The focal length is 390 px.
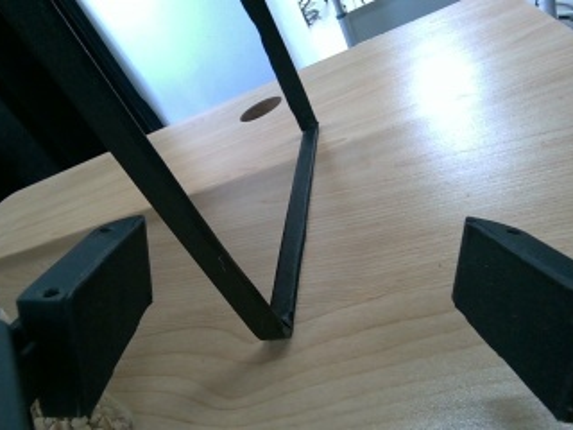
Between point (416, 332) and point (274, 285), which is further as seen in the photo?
point (274, 285)

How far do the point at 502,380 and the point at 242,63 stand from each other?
1804 millimetres

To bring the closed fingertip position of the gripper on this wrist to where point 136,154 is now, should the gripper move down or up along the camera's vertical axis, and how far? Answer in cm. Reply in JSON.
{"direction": "up", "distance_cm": 2.4}

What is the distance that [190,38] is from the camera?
5.537ft

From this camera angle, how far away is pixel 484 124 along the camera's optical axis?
0.223 meters

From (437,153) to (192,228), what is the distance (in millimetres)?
153

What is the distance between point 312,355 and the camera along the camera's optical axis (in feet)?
0.500

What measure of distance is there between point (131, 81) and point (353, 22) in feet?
3.463

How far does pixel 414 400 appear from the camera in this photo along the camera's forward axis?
0.407ft

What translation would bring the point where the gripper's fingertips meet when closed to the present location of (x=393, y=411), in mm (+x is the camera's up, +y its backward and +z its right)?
(-56, -12, 30)

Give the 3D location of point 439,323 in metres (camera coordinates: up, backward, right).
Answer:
(-0.039, -0.141, 0.054)

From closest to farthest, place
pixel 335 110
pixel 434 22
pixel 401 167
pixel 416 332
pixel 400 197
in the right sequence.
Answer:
pixel 416 332 → pixel 400 197 → pixel 401 167 → pixel 335 110 → pixel 434 22

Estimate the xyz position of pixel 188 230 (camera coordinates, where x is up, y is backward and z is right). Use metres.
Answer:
(-0.005, -0.126, -0.032)

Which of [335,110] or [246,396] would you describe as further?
[335,110]

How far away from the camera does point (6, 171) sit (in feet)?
4.662

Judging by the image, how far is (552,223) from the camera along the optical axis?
154 mm

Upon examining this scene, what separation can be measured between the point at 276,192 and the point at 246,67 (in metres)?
1.641

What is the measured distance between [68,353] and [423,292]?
0.417 feet

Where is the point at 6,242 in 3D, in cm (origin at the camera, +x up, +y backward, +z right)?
(-3.4, -45.2, -34.0)

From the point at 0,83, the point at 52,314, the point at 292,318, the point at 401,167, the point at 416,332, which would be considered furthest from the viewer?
the point at 0,83

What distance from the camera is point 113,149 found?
109mm

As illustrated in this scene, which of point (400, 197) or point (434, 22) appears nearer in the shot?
point (400, 197)

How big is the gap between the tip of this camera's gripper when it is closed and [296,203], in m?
0.124

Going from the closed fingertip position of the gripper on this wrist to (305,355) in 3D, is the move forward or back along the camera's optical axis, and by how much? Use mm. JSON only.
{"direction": "forward", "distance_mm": 41}

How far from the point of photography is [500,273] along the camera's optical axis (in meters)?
0.082

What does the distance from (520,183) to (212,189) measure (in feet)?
0.699

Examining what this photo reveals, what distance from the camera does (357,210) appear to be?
0.211 m
